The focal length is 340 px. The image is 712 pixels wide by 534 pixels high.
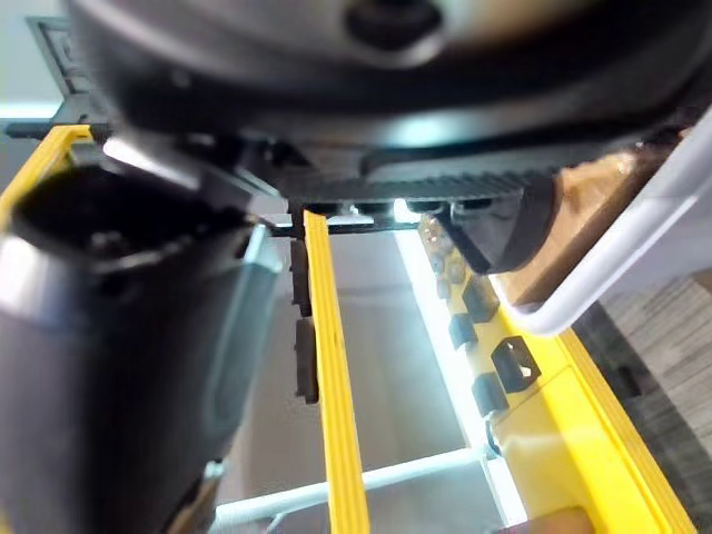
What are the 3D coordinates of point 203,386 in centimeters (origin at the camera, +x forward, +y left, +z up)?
(6.0, 2.8, -2.0)

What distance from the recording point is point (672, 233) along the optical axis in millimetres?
283

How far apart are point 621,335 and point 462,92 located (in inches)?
38.52

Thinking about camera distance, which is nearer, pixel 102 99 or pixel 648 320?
pixel 102 99

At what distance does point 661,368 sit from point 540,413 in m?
0.266

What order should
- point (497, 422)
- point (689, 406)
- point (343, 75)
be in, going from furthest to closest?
point (497, 422) > point (689, 406) > point (343, 75)

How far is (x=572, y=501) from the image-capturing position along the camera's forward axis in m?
0.697

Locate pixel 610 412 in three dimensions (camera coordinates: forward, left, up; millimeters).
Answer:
(631, -463, -260)

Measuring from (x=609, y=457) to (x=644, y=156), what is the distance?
24.59 inches

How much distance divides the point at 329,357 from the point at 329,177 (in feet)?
2.018

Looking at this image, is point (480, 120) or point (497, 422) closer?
point (480, 120)

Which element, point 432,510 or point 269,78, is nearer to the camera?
point 269,78

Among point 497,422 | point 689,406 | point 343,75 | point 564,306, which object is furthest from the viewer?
point 497,422

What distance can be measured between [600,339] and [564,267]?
2.396 feet

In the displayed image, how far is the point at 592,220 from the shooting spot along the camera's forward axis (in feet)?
0.824

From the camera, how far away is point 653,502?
1.794 ft

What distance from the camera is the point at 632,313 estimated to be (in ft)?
2.517

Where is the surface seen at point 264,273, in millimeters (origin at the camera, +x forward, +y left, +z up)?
(69, 20, 0)

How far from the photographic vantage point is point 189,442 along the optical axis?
61 mm

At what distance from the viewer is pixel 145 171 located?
0.056m

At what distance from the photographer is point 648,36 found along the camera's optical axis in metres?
0.044

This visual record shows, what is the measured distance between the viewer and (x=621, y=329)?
0.799m
